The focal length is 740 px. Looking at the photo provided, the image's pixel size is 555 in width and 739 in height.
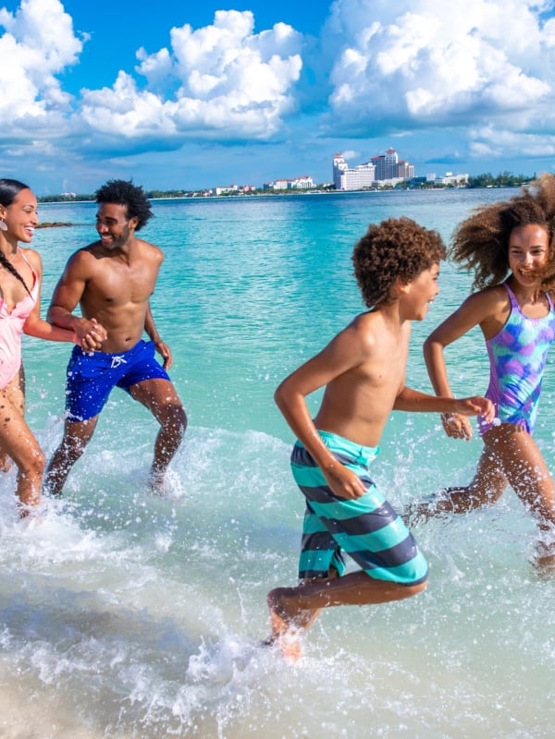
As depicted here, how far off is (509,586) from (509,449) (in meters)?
0.77

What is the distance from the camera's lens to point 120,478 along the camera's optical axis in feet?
19.0

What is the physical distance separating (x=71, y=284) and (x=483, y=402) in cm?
285

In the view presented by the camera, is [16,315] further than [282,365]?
No

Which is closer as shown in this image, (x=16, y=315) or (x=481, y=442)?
(x=16, y=315)

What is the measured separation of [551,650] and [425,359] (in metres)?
1.52

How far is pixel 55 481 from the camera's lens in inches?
202

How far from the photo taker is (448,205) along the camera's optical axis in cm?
6412

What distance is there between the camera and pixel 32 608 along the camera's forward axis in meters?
3.78

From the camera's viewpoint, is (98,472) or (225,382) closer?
(98,472)

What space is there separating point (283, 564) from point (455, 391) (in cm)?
430

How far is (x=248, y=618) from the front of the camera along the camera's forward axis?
3.77 metres

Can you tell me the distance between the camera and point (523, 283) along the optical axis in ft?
12.6

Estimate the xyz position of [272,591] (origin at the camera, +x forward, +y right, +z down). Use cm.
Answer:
(323, -2, 97)

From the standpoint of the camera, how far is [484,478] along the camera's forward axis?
406 cm

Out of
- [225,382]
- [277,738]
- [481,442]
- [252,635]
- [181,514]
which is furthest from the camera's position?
[225,382]

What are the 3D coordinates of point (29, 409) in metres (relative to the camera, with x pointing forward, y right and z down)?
(7.73, -2.59, 0.42)

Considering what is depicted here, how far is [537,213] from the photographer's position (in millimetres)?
3916

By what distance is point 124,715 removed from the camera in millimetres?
2998

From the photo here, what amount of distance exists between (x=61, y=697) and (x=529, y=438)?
8.35 feet

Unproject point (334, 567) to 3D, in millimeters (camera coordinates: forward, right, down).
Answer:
(3199, 245, 855)

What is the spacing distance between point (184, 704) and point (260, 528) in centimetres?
188

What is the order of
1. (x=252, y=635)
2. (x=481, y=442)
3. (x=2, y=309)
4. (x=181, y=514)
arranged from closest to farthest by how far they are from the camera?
(x=252, y=635), (x=2, y=309), (x=181, y=514), (x=481, y=442)
